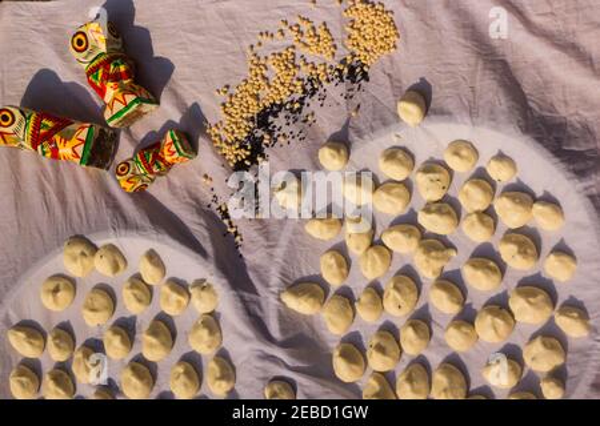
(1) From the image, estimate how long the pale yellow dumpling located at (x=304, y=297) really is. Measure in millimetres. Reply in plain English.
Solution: The physical length of the pale yellow dumpling located at (x=304, y=297) comes to roughly 38 mm.
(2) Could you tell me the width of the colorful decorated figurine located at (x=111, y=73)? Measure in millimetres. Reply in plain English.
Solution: The colorful decorated figurine located at (x=111, y=73) is approximately 43 mm in width.
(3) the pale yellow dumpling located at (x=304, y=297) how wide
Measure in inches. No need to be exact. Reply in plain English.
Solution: Measured across, the pale yellow dumpling located at (x=304, y=297) comes to 1 in.
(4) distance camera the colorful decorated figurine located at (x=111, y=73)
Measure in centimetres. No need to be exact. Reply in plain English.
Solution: The colorful decorated figurine located at (x=111, y=73) sits 81 cm from the camera.
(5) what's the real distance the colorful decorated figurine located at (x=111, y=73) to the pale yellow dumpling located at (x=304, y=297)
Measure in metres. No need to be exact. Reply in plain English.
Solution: Going straight from the colorful decorated figurine located at (x=111, y=73) to the pale yellow dumpling located at (x=304, y=297) covers 0.26 m.
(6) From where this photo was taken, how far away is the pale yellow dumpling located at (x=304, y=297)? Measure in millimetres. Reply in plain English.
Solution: From the viewpoint of this photo, the pale yellow dumpling located at (x=304, y=297) is 791 mm away.
